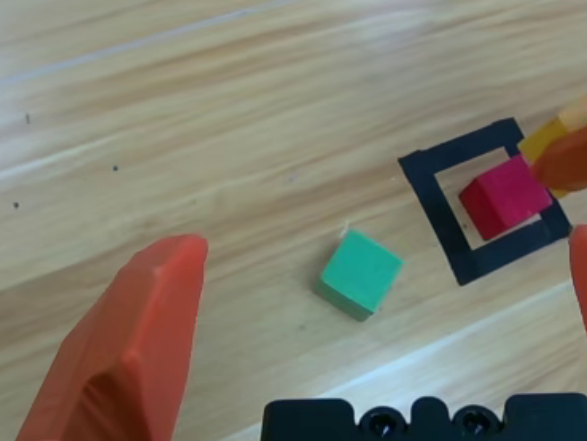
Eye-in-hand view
Measured from the camera, the spot at (223,381) is 15.9 inches away.
Measured from the camera, the spot at (374,238) is 17.3 inches away.
Measured from the camera, the spot at (406,330) is 16.5 inches away.
Measured from the camera, the spot at (207,438) is 15.4 inches away.
